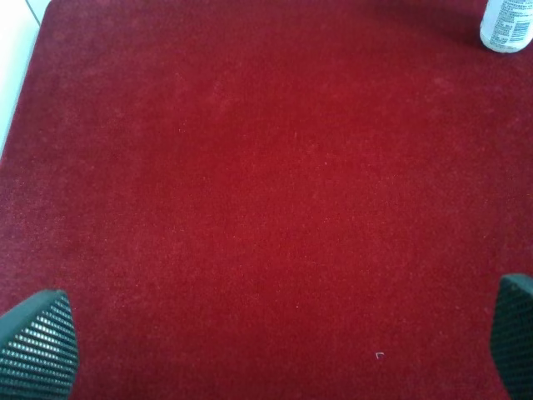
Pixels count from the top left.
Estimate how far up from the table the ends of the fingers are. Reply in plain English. I'd estimate 23.6 cm.
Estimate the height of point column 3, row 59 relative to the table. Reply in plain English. It's 2.5 cm up.
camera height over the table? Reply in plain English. The camera is at 35.2 cm.
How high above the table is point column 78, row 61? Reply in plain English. It's 0.0 cm up.
